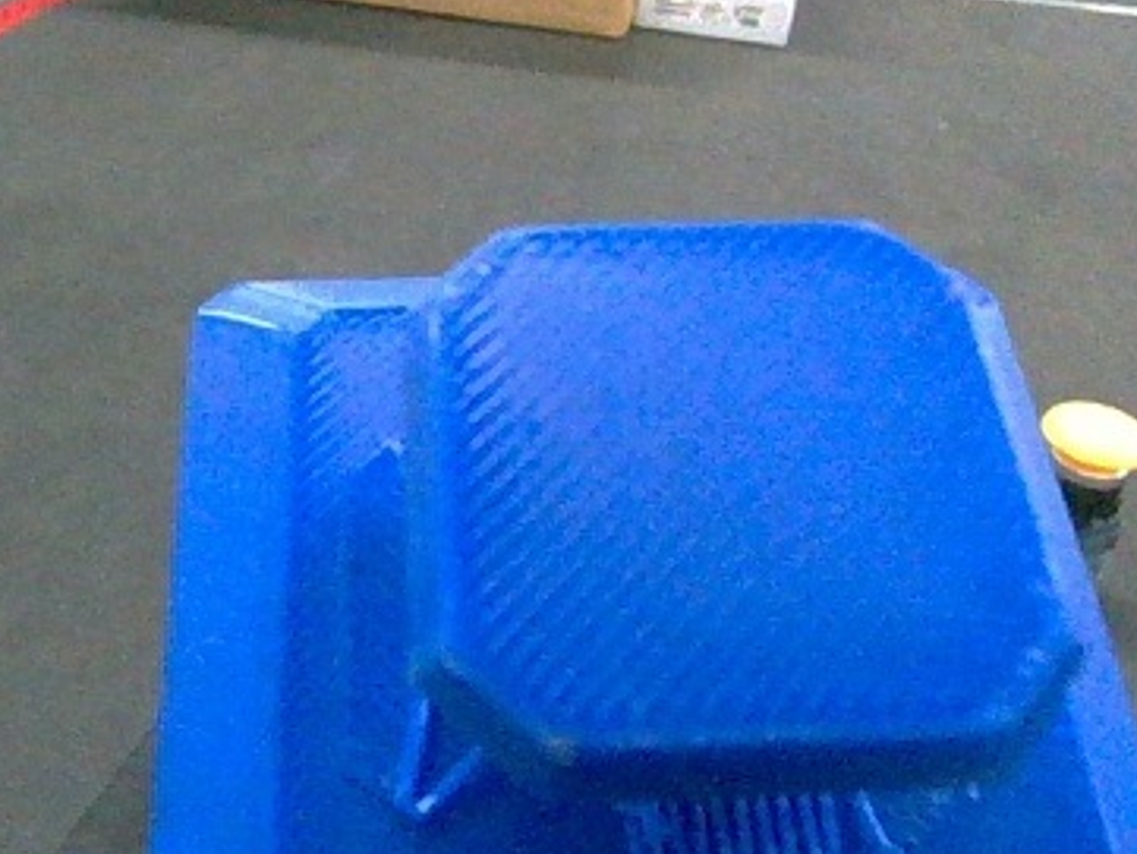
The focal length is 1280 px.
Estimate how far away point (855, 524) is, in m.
0.063
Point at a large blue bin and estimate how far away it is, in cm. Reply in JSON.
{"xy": [820, 691], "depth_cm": 5.8}
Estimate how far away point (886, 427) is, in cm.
6.6
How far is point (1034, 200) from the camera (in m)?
0.908
